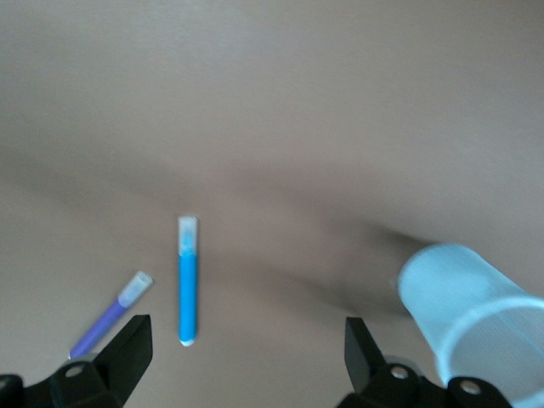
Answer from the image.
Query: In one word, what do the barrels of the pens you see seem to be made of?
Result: Plastic
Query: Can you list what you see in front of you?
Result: I see two markers, a light blue mesh cup and my black gripper fingers over a plain greyish surface.
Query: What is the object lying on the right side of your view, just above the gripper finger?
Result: A light blue mesh cup
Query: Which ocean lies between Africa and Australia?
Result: The Indian Ocean lies between Africa and Australia.
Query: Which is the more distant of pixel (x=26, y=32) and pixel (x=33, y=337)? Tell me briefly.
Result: Pixel (x=33, y=337).
